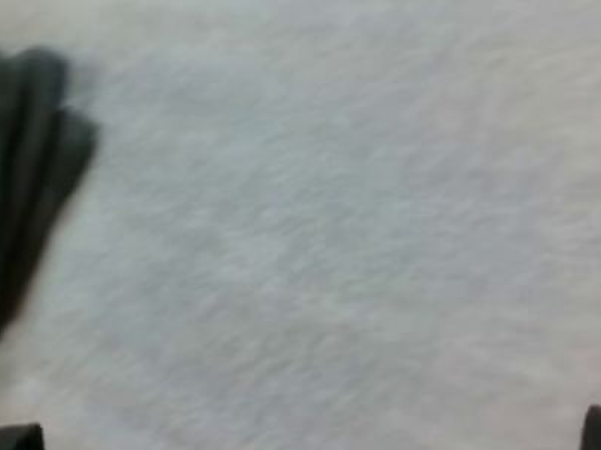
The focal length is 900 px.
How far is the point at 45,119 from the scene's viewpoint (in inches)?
20.82

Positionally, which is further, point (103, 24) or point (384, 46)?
point (103, 24)

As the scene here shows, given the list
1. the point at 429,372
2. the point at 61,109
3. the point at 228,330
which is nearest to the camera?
the point at 429,372

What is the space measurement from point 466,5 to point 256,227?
0.511 ft

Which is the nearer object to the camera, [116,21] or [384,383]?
[384,383]

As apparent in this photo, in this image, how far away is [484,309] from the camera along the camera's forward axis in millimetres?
398

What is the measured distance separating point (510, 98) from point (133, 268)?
21.9 cm

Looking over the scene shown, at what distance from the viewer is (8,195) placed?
0.51 meters

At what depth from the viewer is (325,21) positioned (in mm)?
514

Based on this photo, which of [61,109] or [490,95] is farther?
[61,109]

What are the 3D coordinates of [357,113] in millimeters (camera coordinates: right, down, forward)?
(30, -58, 476)

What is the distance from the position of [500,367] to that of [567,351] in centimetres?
2.8

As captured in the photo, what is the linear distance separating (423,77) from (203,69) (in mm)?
143

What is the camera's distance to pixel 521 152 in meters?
0.42

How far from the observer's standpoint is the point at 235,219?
1.588ft

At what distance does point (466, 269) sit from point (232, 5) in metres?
0.24

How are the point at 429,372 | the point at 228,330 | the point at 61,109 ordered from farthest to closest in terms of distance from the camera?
the point at 61,109 > the point at 228,330 > the point at 429,372

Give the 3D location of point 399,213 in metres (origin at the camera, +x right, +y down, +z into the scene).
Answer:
(0.048, -0.006, 0.439)

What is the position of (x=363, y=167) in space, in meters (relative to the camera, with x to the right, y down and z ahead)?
(0.032, -0.029, 0.460)

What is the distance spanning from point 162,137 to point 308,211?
0.12 meters

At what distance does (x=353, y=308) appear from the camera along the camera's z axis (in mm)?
428

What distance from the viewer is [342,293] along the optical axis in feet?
1.42

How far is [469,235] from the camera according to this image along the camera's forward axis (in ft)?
1.37
